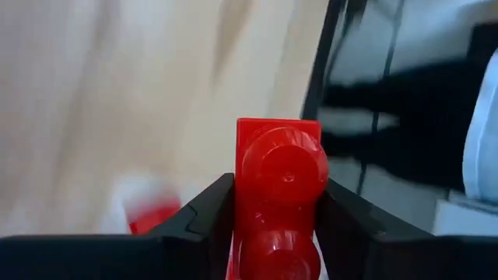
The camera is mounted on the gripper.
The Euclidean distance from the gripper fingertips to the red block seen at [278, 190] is 3.0 cm.
